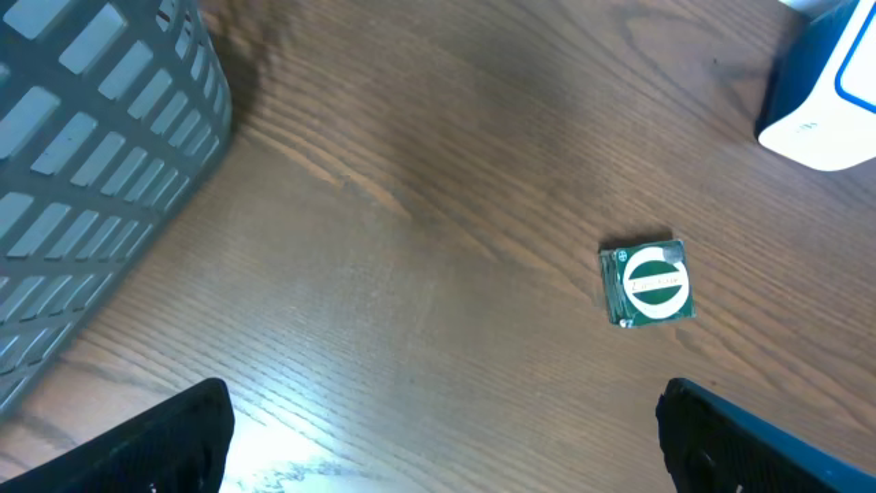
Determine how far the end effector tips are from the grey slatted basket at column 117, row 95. 176 mm
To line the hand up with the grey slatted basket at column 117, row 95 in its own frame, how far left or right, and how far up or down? left by 127 mm and up by 50 mm
